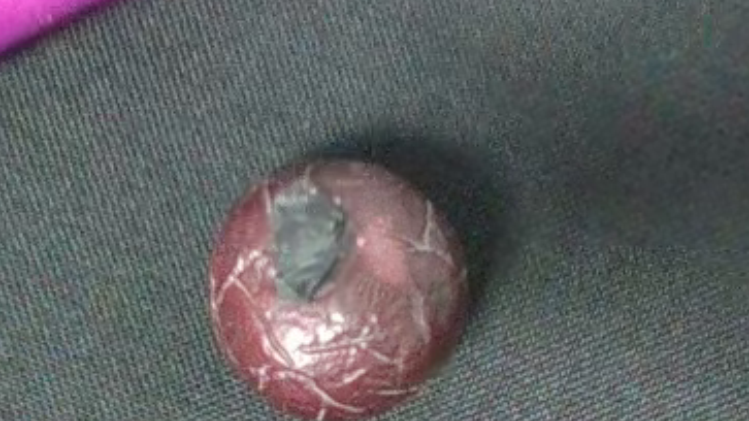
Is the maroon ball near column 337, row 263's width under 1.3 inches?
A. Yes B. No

B. No

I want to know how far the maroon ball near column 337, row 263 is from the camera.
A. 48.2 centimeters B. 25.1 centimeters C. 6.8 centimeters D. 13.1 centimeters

B. 25.1 centimeters

